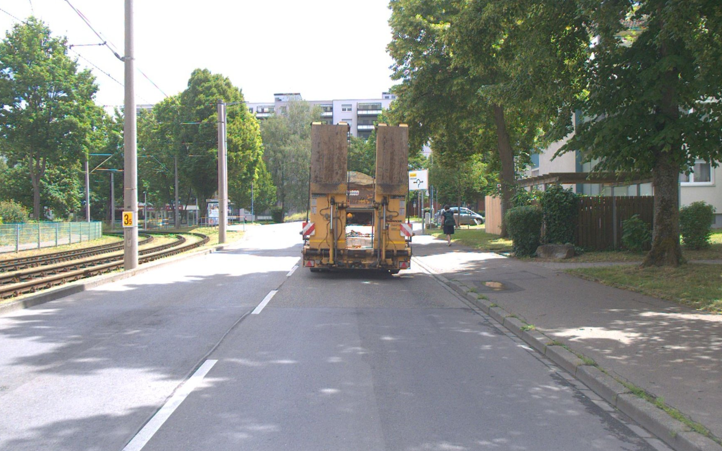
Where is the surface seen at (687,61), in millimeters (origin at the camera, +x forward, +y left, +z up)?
(12999, -6423, 3071)

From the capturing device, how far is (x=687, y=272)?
514 inches

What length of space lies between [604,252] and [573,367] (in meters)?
13.2

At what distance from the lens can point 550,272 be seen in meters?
15.6

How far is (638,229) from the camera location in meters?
18.8

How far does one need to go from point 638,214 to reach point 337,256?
9.30m

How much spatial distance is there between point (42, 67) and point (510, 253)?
38626 mm

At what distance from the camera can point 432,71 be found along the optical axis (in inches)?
1071

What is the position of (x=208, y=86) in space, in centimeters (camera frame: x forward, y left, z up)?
(6309, 1442, 1261)

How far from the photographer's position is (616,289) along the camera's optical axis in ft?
39.5

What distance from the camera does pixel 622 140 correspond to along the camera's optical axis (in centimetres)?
1398

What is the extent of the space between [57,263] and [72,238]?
521 inches

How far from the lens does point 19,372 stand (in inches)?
256

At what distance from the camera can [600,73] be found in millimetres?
14846

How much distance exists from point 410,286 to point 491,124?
1358 centimetres

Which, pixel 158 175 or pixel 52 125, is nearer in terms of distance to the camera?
pixel 52 125

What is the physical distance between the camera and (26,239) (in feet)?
93.2

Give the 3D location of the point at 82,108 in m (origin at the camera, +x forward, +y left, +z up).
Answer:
(47.37, 19.78, 7.91)

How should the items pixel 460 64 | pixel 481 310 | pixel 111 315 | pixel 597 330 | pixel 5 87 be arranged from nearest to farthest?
pixel 597 330, pixel 111 315, pixel 481 310, pixel 460 64, pixel 5 87

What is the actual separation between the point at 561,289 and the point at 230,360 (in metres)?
7.38

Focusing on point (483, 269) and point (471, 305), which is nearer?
point (471, 305)

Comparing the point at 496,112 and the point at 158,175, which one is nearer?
the point at 496,112

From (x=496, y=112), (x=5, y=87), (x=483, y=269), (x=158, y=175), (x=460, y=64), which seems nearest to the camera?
(x=460, y=64)
